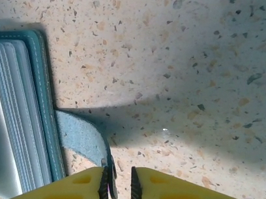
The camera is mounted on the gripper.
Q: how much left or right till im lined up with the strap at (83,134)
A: 2 centimeters left
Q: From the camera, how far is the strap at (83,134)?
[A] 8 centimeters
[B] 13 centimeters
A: B
